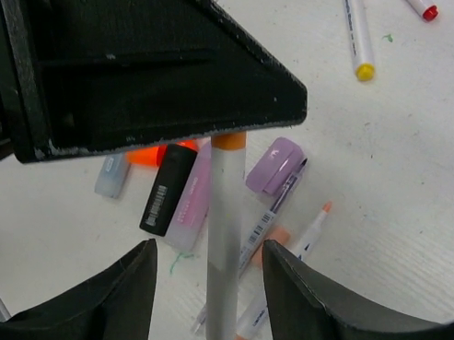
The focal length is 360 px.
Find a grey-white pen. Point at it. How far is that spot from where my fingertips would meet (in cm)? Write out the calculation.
Where the fingertips would meet: pixel (208, 233), depth ≈ 14.9 cm
Grey-white pen: pixel (223, 250), depth ≈ 13.7 cm
Ahead = object depth − fingertip depth = 13.7 − 14.9 = -1.2 cm
Right of the fingertips ≈ 0.6 cm
Down from the fingertips ≈ 0.5 cm
Total distance = √(ahead² + right² + down²) = √((-1.2)² + 0.6² + 0.5²) = 1.4 cm
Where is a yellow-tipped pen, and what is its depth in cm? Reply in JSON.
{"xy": [352, 18], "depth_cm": 26.9}
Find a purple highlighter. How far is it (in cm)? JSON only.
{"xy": [275, 167], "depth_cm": 25.0}
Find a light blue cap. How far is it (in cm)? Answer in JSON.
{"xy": [110, 178], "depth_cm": 31.1}
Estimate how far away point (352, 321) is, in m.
0.068
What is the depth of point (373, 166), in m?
0.241
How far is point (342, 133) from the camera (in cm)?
25.6
